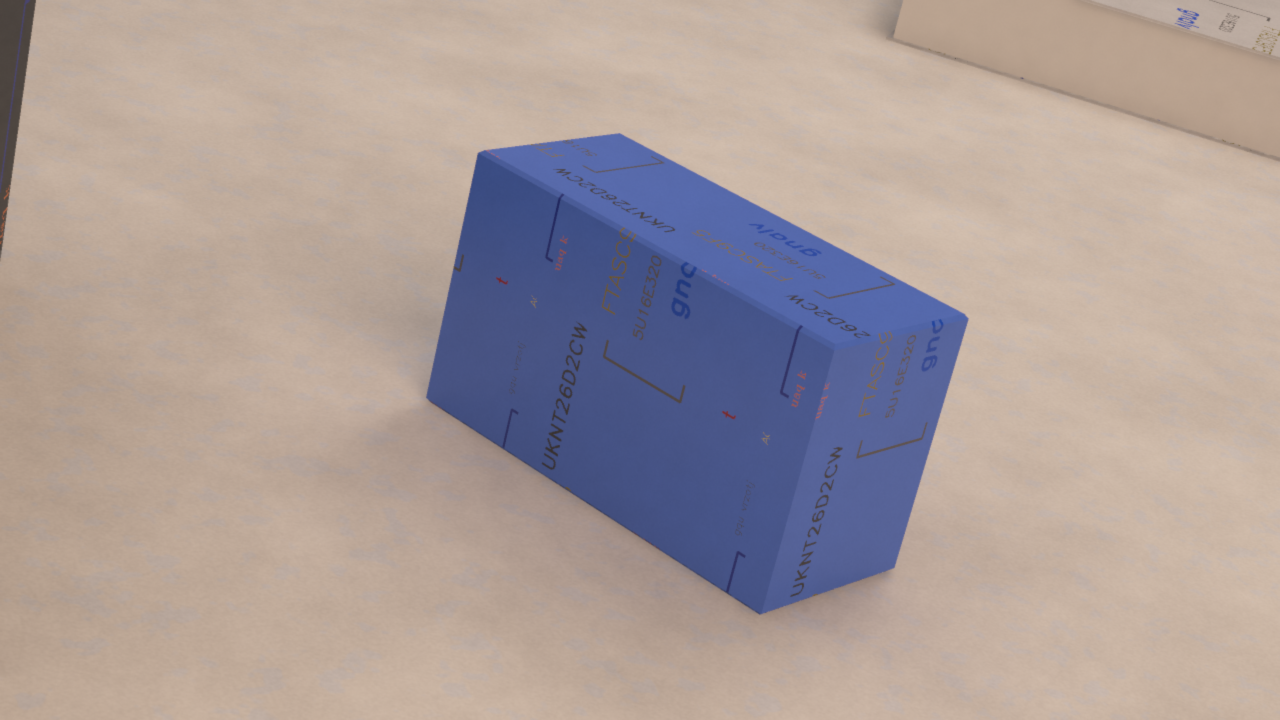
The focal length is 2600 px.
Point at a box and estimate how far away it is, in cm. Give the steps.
Location: (693, 365)
Endpoints: (457, 252), (916, 492)
Size in pixels = sqrt((916 - 457)^2 + (492 - 252)^2) = 518 px
Actual size: about 10.1 cm
Depth = focal length * actual size / size in pixels = 2600 * 10.1 / 518 = 50.7 cm
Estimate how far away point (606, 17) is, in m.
0.811
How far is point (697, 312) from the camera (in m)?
0.471
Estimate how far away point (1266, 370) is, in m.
0.652
